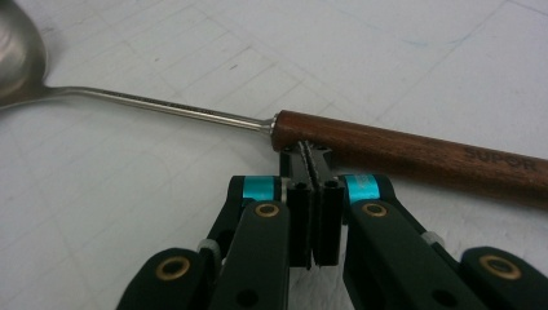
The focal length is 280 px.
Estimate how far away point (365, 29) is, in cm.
15.8
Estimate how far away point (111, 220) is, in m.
0.11
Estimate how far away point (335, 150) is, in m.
0.09
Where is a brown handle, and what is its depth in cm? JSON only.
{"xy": [494, 173], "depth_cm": 9.7}
